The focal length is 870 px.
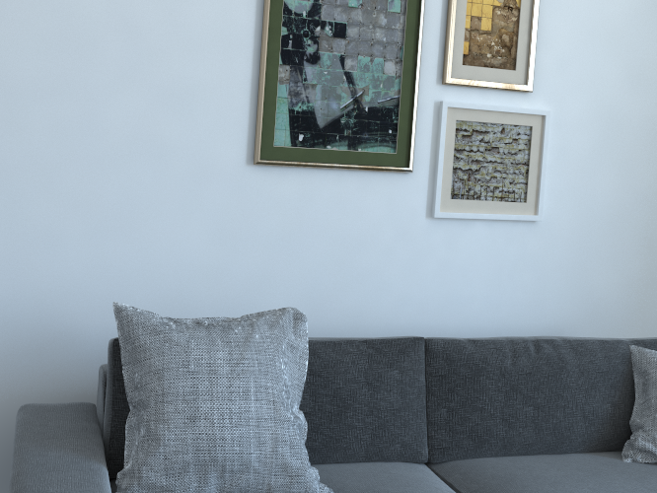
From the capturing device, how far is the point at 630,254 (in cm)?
332

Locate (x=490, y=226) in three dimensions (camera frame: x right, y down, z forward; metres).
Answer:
(0.58, -0.07, 3.12)

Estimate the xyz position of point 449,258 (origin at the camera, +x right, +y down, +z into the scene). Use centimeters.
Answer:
(43, 4, 309)

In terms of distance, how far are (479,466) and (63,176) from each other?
153 cm

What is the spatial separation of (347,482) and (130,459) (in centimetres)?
59

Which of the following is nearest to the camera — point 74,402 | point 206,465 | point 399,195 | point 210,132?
point 206,465

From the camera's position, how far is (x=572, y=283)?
10.7 ft

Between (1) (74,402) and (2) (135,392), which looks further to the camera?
(1) (74,402)

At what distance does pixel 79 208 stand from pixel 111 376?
1.86ft

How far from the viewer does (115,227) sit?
2721mm

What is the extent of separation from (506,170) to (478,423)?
0.93 meters

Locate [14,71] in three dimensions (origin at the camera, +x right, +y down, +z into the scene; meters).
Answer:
(-0.94, -0.52, 2.56)

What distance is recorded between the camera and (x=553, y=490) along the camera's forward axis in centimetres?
244

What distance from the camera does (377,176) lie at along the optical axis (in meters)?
2.96

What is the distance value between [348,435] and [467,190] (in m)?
1.00

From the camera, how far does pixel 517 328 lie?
126 inches

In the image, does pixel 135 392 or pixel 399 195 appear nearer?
pixel 135 392

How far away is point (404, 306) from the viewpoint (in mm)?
3059

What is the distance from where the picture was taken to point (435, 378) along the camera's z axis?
270 cm

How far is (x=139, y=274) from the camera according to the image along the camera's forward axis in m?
2.76

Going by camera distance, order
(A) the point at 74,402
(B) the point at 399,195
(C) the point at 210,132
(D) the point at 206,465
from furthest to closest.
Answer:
1. (B) the point at 399,195
2. (C) the point at 210,132
3. (A) the point at 74,402
4. (D) the point at 206,465

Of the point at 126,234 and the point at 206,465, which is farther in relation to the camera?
the point at 126,234

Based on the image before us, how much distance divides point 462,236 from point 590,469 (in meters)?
0.89
